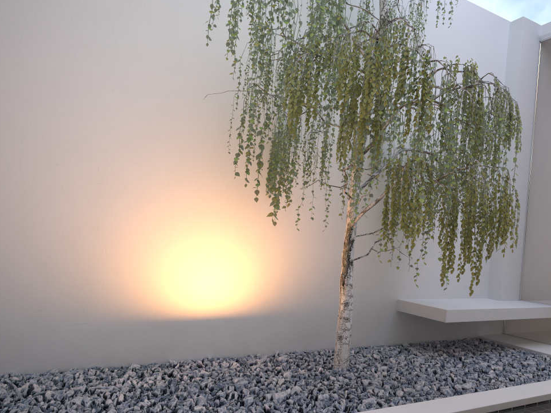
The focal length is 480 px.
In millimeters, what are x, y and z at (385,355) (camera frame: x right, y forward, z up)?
(877, 3733, -1206)

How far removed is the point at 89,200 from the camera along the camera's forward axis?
340cm

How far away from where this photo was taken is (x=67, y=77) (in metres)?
3.39

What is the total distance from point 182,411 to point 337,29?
229cm

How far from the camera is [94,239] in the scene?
3.39m

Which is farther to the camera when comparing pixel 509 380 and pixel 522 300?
pixel 522 300

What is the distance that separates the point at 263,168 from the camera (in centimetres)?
379

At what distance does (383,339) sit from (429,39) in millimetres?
2811

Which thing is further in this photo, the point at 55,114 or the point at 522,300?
the point at 522,300

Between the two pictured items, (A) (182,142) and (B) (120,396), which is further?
(A) (182,142)

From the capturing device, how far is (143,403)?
2.63 meters

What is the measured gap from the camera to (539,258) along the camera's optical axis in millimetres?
4354

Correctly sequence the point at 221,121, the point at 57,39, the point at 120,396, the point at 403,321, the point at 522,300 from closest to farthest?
the point at 120,396 < the point at 57,39 < the point at 221,121 < the point at 403,321 < the point at 522,300

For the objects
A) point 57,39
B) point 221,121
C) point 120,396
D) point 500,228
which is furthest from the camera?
point 221,121

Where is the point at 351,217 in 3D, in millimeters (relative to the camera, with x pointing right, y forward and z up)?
(531, 3423, -79)

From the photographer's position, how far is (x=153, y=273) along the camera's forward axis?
3.50m

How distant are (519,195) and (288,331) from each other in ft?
8.94

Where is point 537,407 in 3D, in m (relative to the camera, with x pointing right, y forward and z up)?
(1.53, 2.51, -1.19)

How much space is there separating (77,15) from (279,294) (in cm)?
223

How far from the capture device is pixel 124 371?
332 centimetres

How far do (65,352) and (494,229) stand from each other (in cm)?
276

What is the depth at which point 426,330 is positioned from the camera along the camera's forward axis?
14.1 feet

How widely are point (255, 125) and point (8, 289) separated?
1808mm
